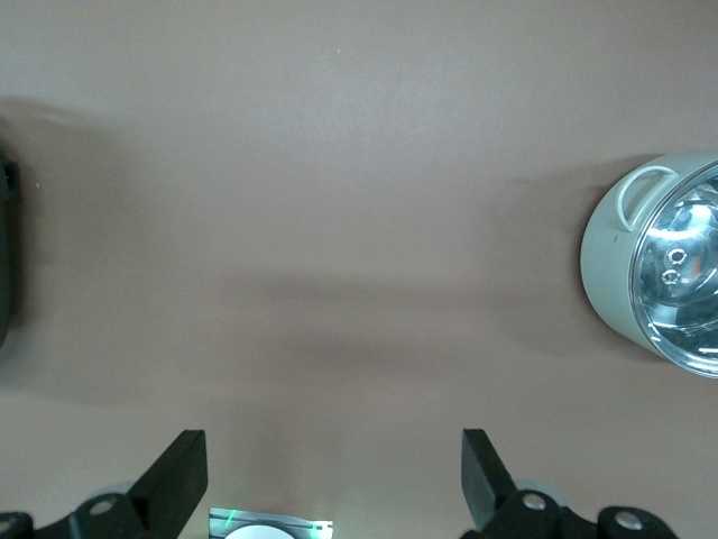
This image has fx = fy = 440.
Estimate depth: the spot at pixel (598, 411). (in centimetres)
62.9 cm.
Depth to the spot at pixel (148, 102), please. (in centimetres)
55.5 cm.
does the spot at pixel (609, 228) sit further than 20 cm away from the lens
Yep.
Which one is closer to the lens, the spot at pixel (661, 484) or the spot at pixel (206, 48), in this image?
The spot at pixel (206, 48).
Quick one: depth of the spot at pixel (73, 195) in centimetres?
58.3 cm.
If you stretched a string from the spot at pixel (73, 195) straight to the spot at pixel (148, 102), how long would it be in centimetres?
16.6 cm.
